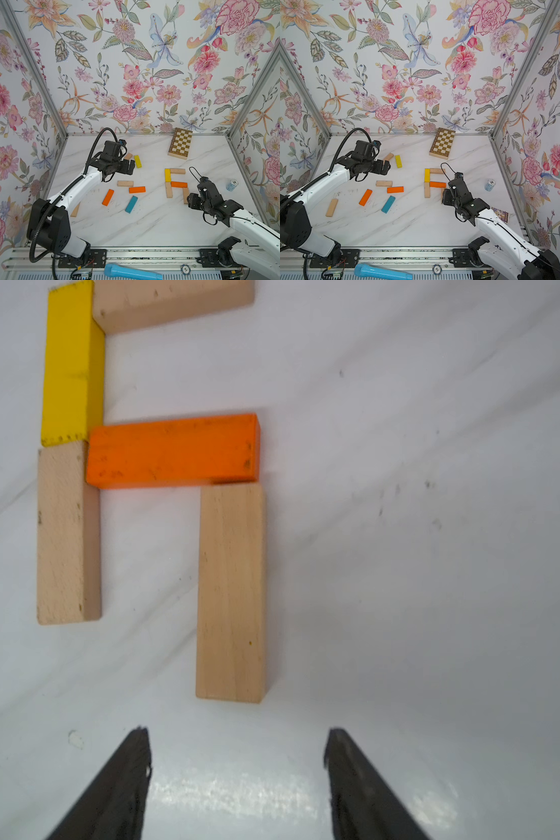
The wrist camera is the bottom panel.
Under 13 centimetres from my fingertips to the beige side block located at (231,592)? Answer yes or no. yes
